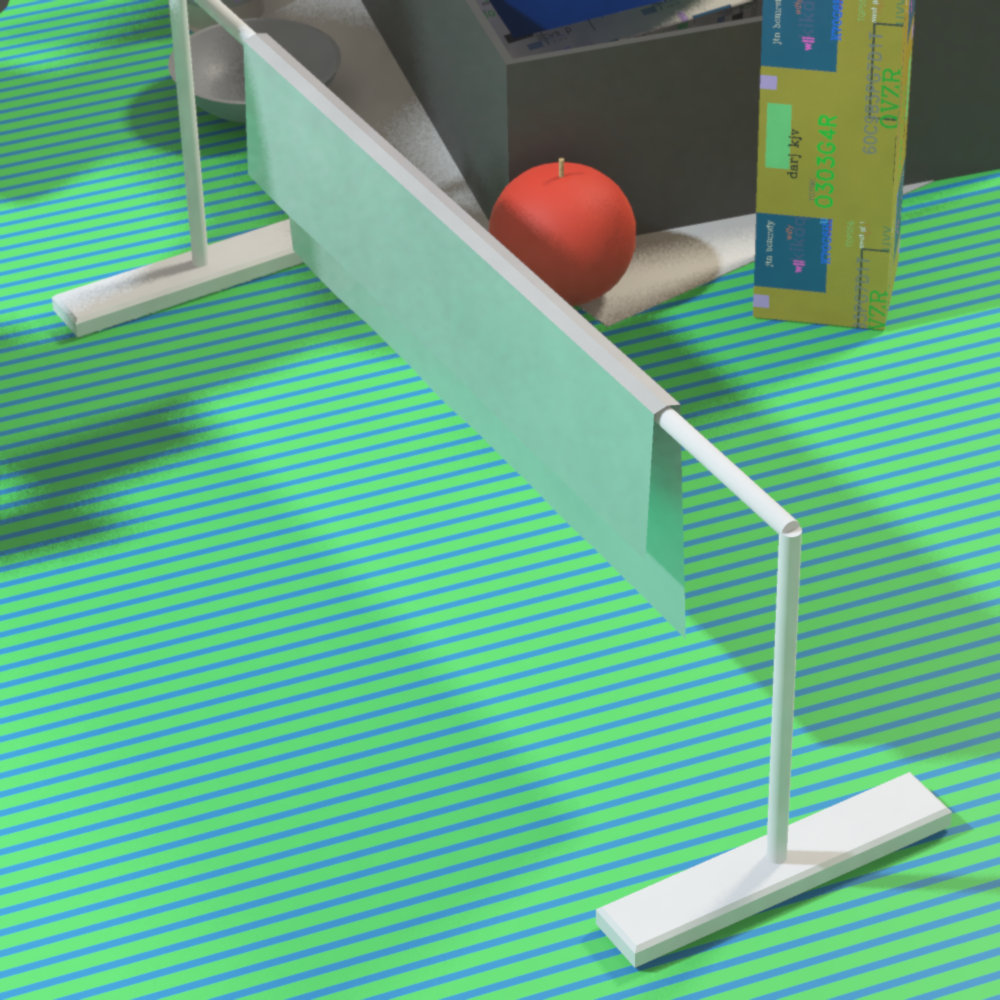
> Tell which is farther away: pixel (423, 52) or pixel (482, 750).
Pixel (423, 52)
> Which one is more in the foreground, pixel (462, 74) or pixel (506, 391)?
Pixel (506, 391)
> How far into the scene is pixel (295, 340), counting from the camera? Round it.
6 ft
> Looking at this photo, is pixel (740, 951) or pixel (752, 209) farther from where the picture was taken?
Pixel (752, 209)
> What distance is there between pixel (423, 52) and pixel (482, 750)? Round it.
2 ft
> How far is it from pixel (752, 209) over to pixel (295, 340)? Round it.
1 ft
